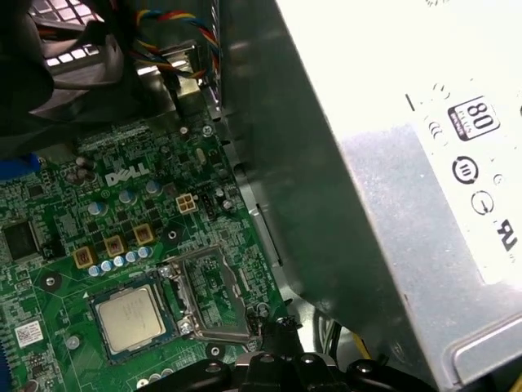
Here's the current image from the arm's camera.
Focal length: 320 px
Which one's further back, the power supply at column 391, row 196 or the open bracket at column 212, row 294?
(A) the open bracket
(B) the power supply
-> (A) the open bracket
the cpu at column 130, row 319, width
(A) 6.4 cm
(B) 1.8 cm
(C) 3.4 cm
(D) 0.9 cm
-> (C) 3.4 cm
For this image, determine the depth of the cpu at column 130, row 319.
(A) 18.8 cm
(B) 11.5 cm
-> (A) 18.8 cm
